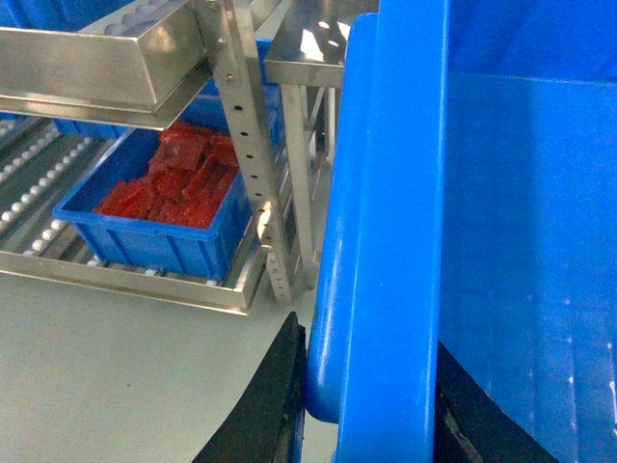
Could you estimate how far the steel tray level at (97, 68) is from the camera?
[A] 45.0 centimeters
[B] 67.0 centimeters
A
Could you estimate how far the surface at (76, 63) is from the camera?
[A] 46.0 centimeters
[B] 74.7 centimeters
A
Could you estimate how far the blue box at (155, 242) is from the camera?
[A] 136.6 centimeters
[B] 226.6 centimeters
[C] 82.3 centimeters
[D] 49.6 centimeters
C
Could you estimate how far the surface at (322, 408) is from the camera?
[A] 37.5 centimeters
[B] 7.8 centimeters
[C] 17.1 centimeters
B
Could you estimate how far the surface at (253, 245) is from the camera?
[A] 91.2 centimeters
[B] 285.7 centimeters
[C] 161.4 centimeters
A
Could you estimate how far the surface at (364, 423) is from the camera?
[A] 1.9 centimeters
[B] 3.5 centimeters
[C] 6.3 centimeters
C
